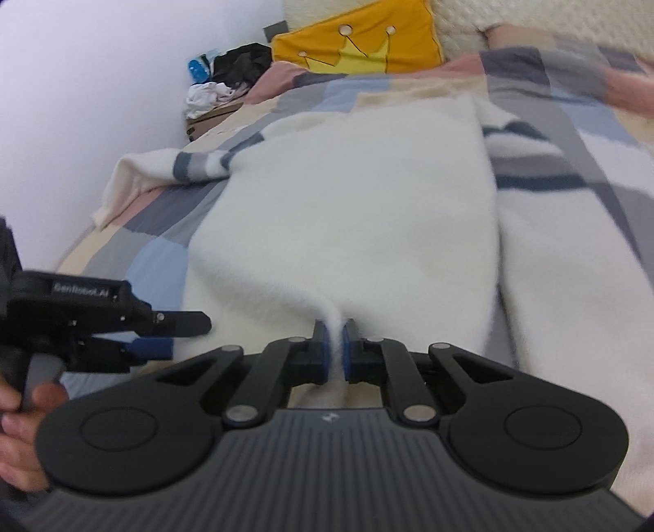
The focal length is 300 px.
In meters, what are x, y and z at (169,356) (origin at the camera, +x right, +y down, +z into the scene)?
(-0.125, 0.079, 0.199)

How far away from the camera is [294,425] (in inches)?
2.12

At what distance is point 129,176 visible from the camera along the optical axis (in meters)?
0.537

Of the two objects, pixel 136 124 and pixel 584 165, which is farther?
pixel 136 124

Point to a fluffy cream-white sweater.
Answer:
[339,205]

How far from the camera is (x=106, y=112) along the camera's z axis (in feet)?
2.850

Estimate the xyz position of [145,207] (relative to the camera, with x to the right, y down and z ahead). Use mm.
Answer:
(-355, -86, 496)

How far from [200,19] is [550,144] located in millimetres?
1599

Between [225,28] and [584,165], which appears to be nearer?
[584,165]

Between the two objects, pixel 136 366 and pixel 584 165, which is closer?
pixel 136 366

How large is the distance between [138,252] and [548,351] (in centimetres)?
46.7

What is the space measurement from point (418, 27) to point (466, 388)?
3.348 ft

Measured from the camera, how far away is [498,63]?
0.562 metres

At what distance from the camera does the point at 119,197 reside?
0.531m

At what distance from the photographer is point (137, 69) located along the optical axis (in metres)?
0.926

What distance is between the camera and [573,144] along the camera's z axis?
1.068 ft

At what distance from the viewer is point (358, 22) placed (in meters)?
0.796

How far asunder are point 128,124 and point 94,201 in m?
0.350
